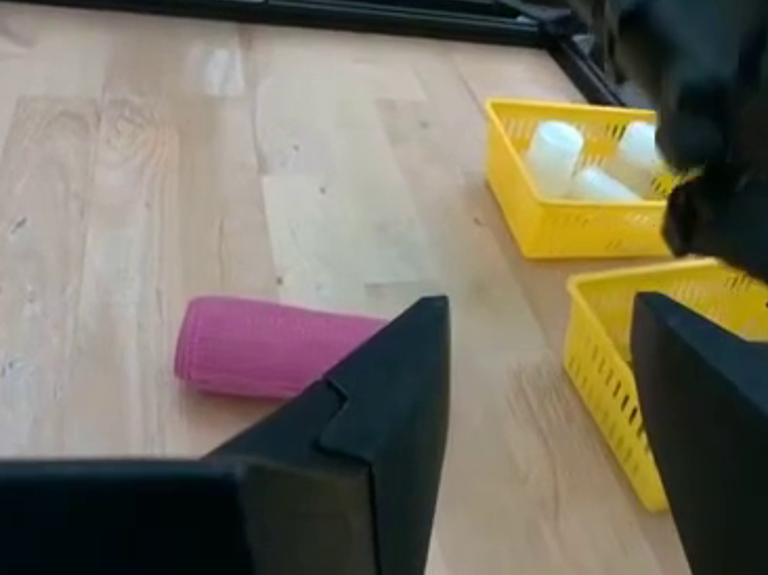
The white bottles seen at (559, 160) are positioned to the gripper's right.
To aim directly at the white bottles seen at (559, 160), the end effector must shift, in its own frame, down.
